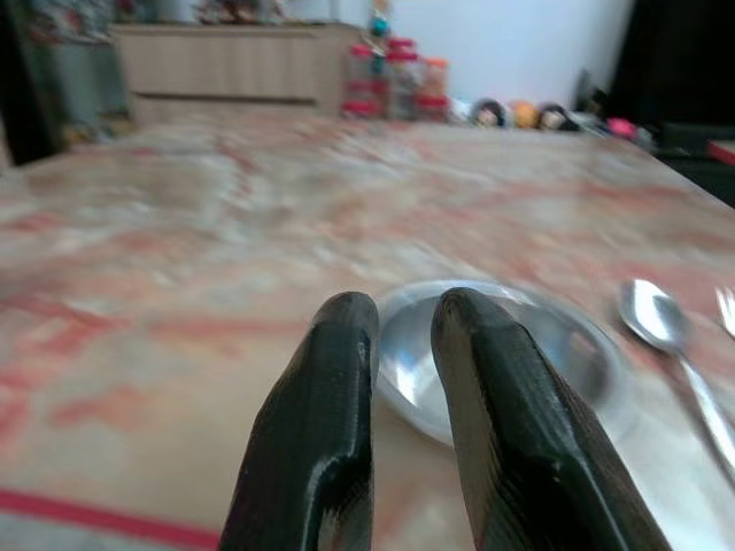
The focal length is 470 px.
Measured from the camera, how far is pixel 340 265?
1.266ft

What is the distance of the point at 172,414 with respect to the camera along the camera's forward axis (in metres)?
0.24

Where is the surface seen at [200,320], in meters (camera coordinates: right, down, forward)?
(-0.114, 0.029, 0.311)

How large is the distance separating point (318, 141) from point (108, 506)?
70.7cm

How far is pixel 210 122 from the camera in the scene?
3.083 ft

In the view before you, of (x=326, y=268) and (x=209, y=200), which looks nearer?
(x=326, y=268)

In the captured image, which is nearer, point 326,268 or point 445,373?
point 445,373

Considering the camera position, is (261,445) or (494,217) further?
(494,217)

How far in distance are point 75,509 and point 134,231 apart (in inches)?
11.92

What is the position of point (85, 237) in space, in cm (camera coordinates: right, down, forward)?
(-26.4, -3.8, 43.0)

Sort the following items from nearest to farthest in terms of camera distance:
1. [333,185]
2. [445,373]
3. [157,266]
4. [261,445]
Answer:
[261,445], [445,373], [157,266], [333,185]

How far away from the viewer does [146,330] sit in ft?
0.99

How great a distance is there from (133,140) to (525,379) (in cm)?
93.3

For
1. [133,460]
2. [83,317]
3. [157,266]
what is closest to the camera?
[133,460]

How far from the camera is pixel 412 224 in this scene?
0.47 m

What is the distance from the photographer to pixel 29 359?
0.895 ft

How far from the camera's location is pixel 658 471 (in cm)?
21.1

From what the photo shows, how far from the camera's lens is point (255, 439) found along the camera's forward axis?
64mm

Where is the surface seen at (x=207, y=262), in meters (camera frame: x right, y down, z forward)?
(-0.135, -0.013, 0.386)

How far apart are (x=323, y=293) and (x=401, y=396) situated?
14.5cm

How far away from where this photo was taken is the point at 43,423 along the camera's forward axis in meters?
0.23

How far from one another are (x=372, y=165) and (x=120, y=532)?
55.4cm

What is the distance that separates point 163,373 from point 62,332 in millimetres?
89
